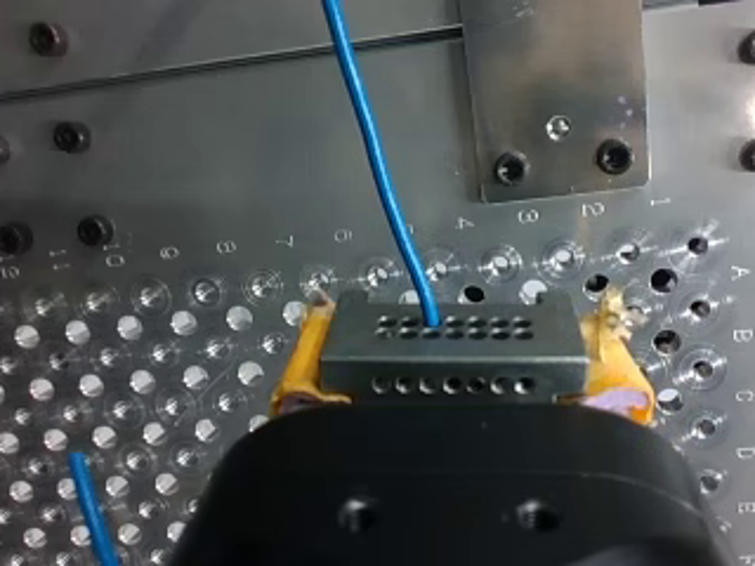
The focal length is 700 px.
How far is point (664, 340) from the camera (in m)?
0.233
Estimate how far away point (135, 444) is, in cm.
26.3
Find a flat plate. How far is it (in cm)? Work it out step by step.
Pixel: (555, 95)
Opposite edges: (473, 101), (644, 92)
Apparent size = √((644 − 473)² + (101 − 92)²) = 171 px
Real size ≈ 5.1 cm
Depth = focal length × real size / apparent size = 700 × 5.1 / 171 = 20.9 cm
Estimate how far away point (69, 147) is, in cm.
23.4
